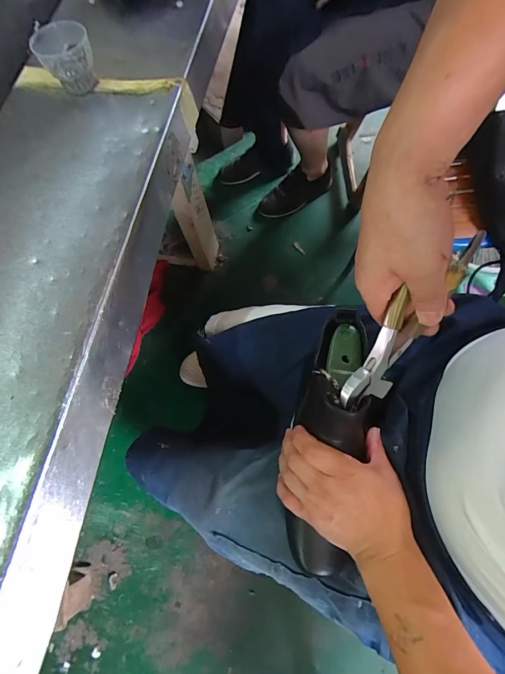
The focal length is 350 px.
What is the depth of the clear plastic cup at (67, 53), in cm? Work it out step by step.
Endpoints: (71, 20), (71, 94)
Actual size ≈ 8.9 cm
Size in the image = 94 − 20 = 74 px
Distance from the camera = focal length × actual size ÷ size in the image = 350 × 8.9 ÷ 74 = 42.1 cm
